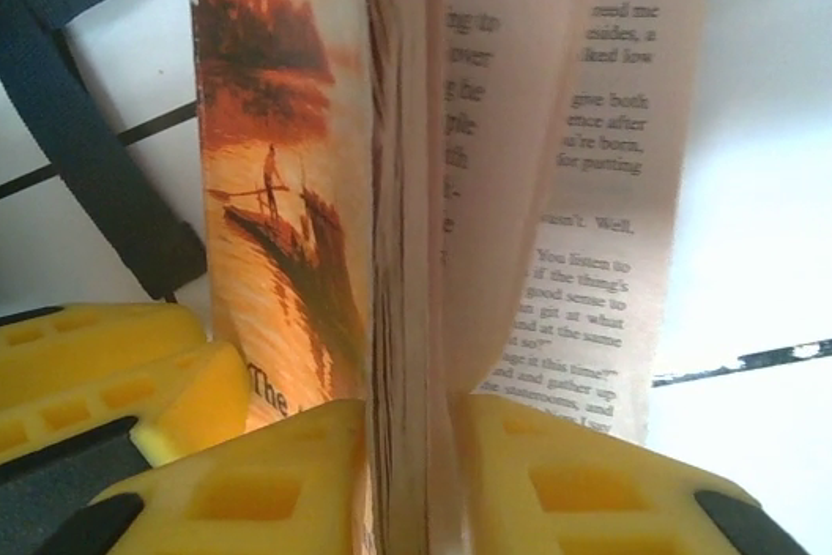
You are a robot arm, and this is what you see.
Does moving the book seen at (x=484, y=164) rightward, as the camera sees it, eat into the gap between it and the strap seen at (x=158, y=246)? no
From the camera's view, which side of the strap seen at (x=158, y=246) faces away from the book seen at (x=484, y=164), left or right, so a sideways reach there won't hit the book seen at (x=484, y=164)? left
